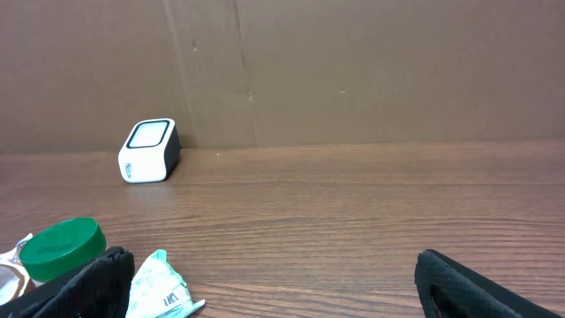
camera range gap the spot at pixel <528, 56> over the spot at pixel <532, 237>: 16.8cm
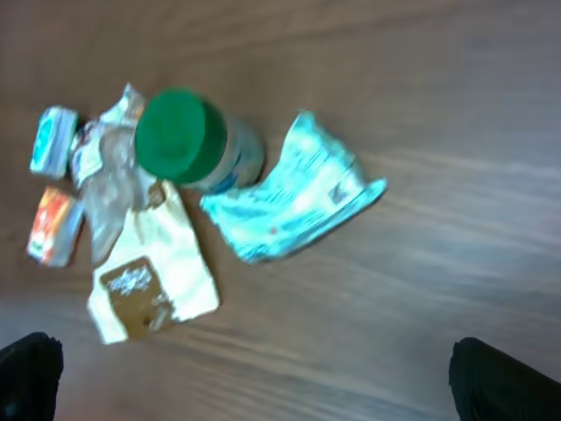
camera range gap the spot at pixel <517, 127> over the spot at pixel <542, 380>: 18.4cm
